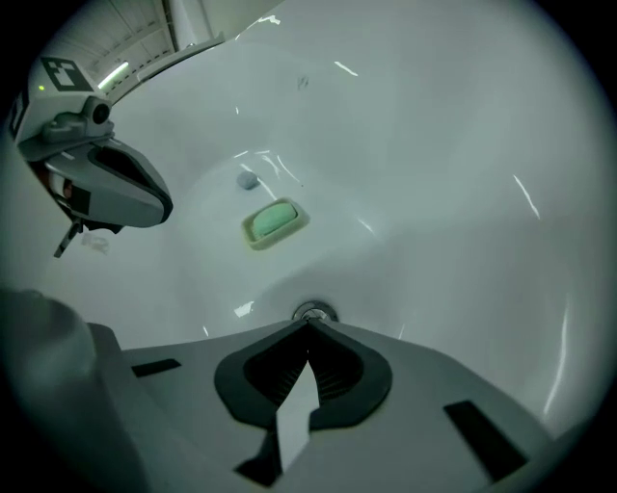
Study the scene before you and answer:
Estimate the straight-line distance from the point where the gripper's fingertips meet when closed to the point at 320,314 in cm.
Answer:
11.2

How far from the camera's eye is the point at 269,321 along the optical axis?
214mm

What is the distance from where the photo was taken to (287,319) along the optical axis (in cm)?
21.0

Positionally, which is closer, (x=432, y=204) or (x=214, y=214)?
(x=432, y=204)

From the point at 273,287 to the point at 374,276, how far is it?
168 millimetres

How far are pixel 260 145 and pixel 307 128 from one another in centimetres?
23.8

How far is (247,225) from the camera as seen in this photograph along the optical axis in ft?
0.966

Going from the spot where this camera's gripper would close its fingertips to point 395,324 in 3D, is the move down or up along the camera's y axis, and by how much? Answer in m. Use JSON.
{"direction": "down", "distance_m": 0.060}

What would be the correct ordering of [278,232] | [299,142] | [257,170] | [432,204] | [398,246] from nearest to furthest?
[432,204], [398,246], [278,232], [299,142], [257,170]

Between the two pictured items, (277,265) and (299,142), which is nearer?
(277,265)

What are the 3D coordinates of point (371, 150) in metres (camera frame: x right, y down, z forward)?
(0.109, -0.165, 0.214)

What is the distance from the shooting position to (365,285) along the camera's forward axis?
0.215 m

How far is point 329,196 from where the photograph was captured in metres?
0.315

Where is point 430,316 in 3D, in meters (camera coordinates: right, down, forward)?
(0.169, 0.098, 0.156)

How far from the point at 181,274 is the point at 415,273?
0.484 m

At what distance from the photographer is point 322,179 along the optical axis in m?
0.341

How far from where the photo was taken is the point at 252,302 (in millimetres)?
232

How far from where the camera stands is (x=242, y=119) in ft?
1.262

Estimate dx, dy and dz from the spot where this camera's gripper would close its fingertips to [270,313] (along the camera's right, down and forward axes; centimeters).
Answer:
(-5.4, 5.5, 11.3)

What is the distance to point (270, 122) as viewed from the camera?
13.85 inches

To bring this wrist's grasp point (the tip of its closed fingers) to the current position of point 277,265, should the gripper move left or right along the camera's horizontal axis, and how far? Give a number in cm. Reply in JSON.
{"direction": "left", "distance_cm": 5.0}

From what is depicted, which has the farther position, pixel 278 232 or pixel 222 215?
pixel 222 215

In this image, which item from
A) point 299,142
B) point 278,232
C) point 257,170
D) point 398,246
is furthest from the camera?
point 257,170

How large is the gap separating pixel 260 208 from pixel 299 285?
187 mm

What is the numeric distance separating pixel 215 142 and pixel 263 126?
0.226m

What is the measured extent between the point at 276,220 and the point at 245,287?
0.137m

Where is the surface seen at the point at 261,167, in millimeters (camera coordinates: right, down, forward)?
(-152, -258, 429)
